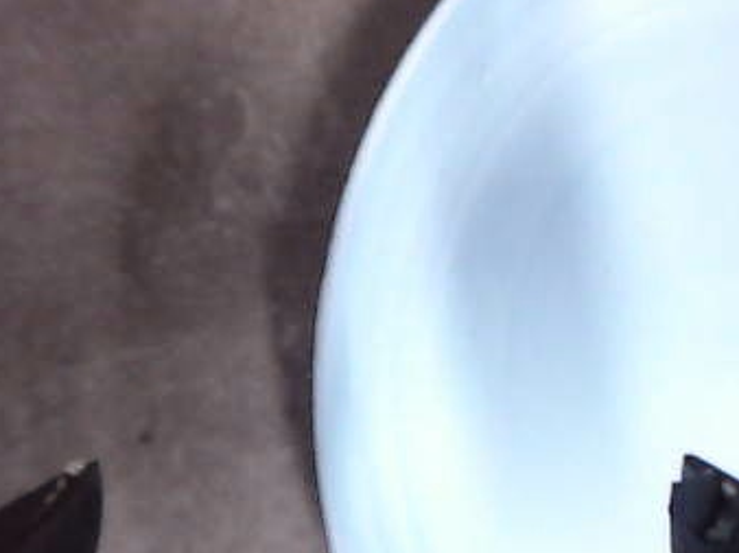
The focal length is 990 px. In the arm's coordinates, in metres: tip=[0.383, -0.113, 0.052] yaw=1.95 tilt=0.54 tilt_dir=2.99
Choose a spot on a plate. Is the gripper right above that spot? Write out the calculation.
Plate: pixel (700, 293)
Where the gripper would land: (343, 478)
Offset right in the image ≈ 0.074 m
Offset up in the image ≈ 0.032 m
Image right, in the arm's axes = (cos(yaw), sin(yaw)) = (cos(1.95), sin(1.95)) = (-0.370, 0.929)
Image up, in the arm's axes = (-sin(yaw), cos(yaw)) = (-0.929, -0.370)
Move = offset right × image right + offset up × image up = 0.074 × (-0.370, 0.929) + 0.032 × (-0.929, -0.370) = (-0.057, 0.057) m
Goal = tip + move = (0.383, -0.113) + (-0.057, 0.057) = (0.326, -0.056) m
Distance to move = √((-0.057)² + 0.057²) = 0.081 m
Lined up (within 0.02 m)? 0.081 ≥ 0.02, so no
